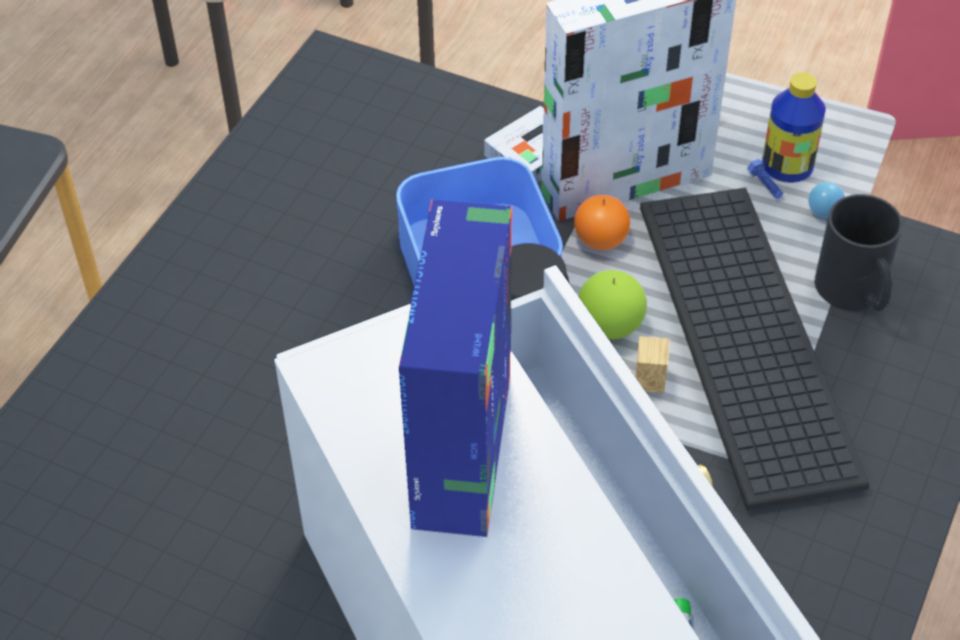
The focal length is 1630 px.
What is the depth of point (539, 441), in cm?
137.3
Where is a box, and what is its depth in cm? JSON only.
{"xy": [631, 96], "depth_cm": 181.3}
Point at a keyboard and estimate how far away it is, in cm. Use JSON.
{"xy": [751, 351], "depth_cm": 177.5}
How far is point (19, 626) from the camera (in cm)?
158.7
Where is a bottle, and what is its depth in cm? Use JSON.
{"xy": [794, 130], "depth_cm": 189.7}
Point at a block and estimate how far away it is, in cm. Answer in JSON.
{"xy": [652, 363], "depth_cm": 172.4}
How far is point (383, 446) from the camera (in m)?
1.371
